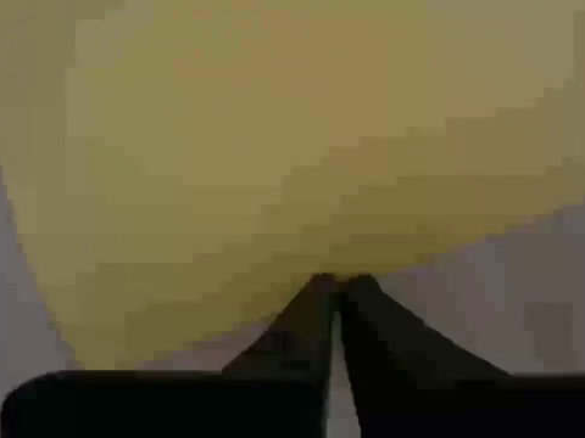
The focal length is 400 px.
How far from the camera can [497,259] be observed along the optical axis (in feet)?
0.374

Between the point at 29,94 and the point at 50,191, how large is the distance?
3.0 centimetres

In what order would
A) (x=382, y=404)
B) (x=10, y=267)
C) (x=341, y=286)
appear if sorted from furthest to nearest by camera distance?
(x=10, y=267), (x=341, y=286), (x=382, y=404)

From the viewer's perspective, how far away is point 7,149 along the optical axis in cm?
12.0

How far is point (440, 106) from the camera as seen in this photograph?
10.9 centimetres

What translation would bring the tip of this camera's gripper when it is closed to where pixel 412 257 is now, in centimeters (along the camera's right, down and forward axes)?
(2.4, -0.8, 0.3)

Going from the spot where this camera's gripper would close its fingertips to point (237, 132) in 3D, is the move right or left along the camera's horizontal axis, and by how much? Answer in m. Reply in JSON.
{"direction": "left", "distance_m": 0.026}

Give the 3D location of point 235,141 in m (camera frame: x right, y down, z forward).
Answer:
(-0.016, -0.022, 0.114)

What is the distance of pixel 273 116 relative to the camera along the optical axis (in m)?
0.113

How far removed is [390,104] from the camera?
0.110 meters

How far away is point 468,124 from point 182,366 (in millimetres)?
109

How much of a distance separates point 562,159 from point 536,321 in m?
0.047

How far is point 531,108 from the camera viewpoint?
0.352 feet

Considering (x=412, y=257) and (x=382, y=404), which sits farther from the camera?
(x=412, y=257)

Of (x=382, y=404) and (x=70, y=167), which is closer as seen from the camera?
(x=382, y=404)

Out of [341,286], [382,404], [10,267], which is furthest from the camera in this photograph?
[10,267]

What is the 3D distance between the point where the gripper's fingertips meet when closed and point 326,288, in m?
0.017

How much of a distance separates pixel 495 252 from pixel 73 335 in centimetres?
13.0

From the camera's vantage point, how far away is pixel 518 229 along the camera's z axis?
11.1 centimetres

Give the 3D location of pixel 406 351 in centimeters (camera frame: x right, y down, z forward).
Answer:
(1.8, 2.1, 6.3)

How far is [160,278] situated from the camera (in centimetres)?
11.8

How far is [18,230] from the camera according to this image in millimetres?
121

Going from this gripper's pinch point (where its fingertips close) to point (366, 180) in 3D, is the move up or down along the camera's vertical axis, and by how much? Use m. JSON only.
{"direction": "up", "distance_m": 0.030}

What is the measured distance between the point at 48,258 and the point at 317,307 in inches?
3.55

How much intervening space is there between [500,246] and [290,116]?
0.071 metres

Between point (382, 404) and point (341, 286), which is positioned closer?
point (382, 404)

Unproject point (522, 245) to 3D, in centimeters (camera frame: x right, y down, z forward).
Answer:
(6.6, 0.8, 11.3)
